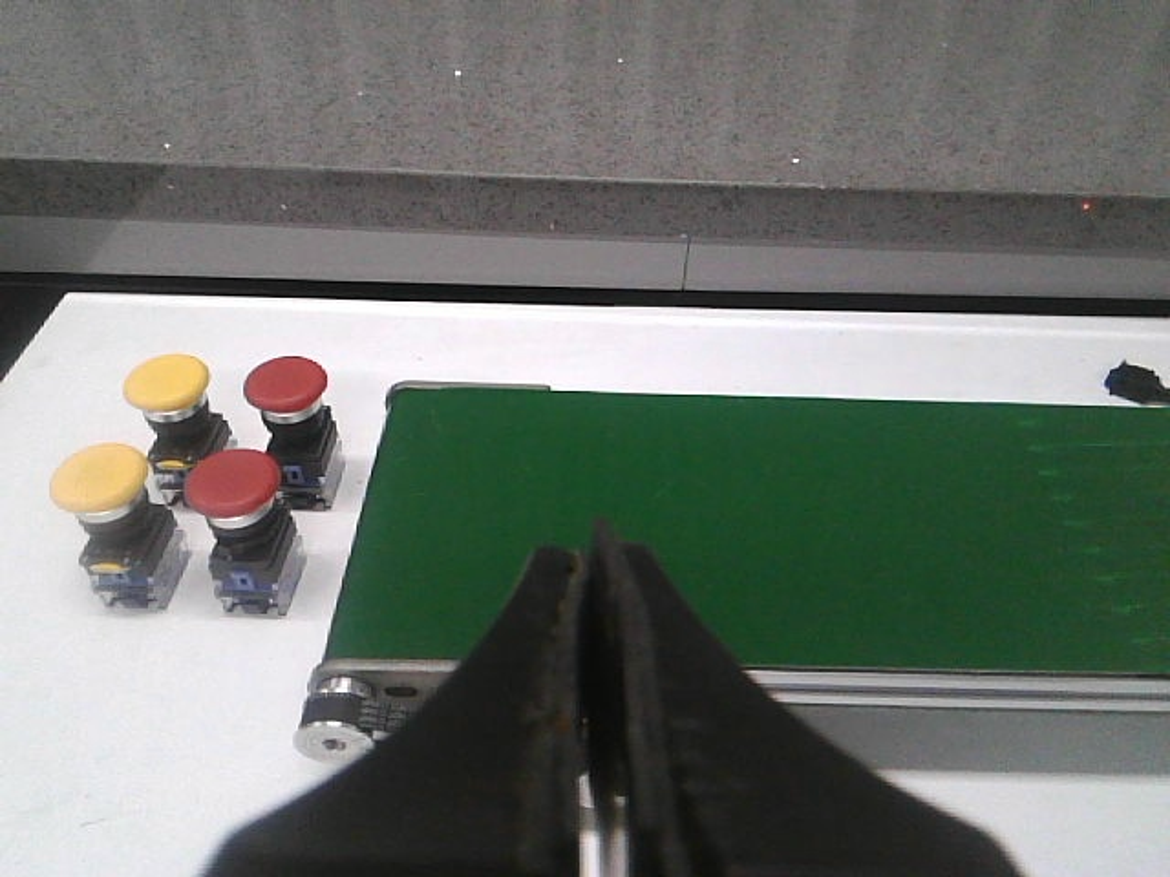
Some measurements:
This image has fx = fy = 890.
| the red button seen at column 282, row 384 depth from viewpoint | 17.0 inches. |
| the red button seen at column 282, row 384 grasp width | 1.5 inches. |
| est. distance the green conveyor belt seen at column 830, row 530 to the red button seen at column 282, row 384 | 10.3 inches. |
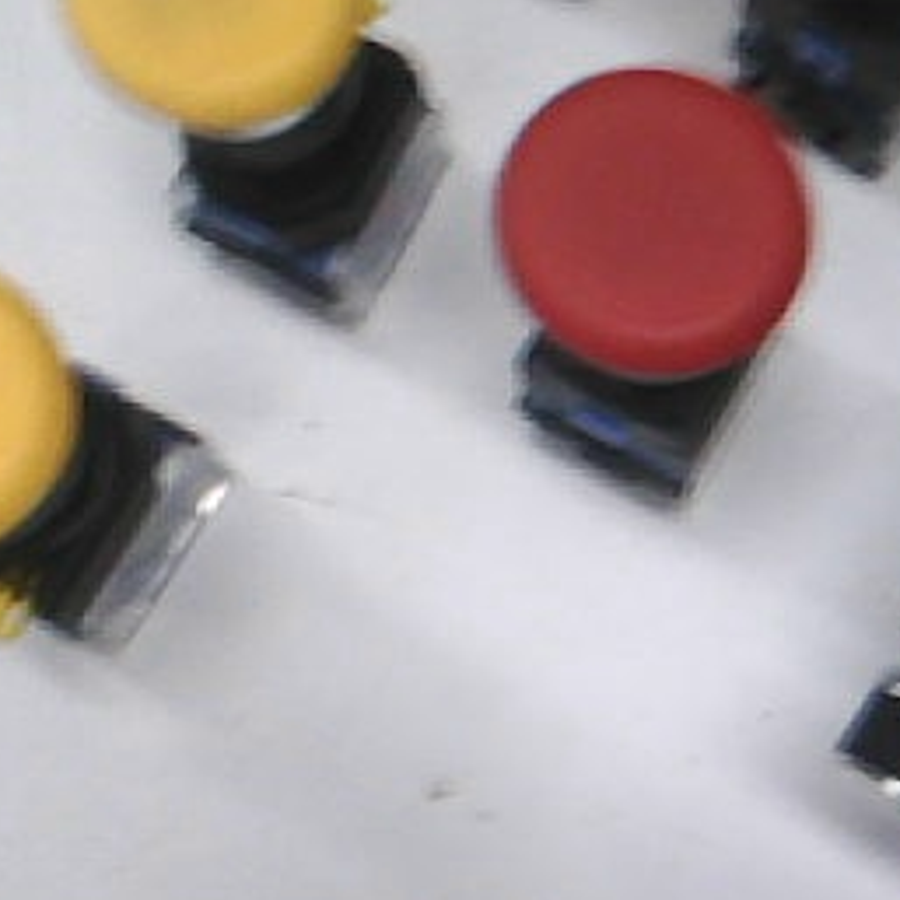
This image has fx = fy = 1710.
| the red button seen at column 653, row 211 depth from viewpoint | 7.9 inches. |
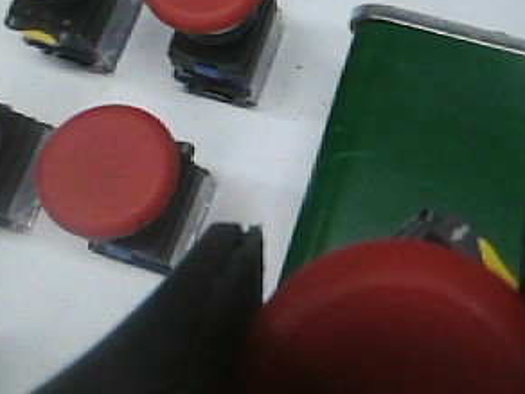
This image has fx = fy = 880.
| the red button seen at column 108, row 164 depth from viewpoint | 9.6 inches. |
